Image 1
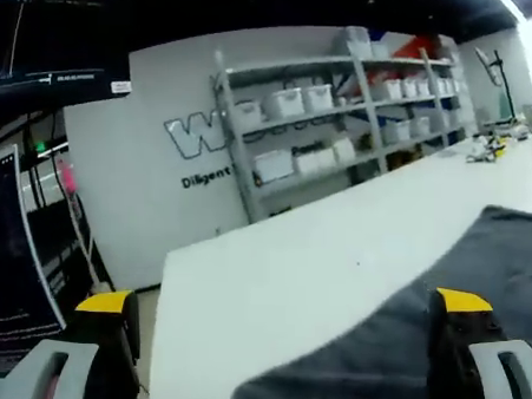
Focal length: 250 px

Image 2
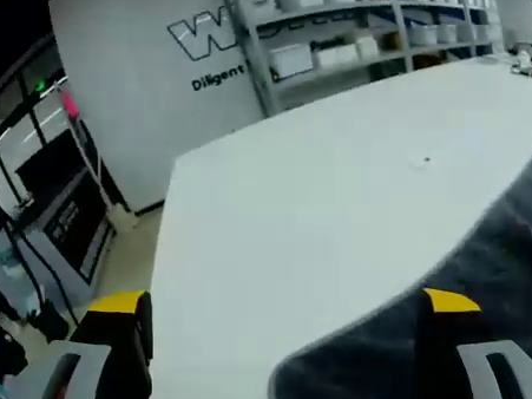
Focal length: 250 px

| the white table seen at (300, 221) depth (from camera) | 1.1 feet. |
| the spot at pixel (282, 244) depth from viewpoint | 1.1 feet. |
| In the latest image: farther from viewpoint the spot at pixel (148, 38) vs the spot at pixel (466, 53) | The spot at pixel (466, 53). |
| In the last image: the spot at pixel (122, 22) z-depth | 5.3 feet. |
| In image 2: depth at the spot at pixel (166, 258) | 1.2 feet. |
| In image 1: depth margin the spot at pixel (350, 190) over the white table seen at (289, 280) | 1.9 feet. |
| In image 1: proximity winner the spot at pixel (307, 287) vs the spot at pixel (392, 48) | The spot at pixel (307, 287). |
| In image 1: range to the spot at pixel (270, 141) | 9.1 feet. |
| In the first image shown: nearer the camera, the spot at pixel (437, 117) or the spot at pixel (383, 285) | The spot at pixel (383, 285). |
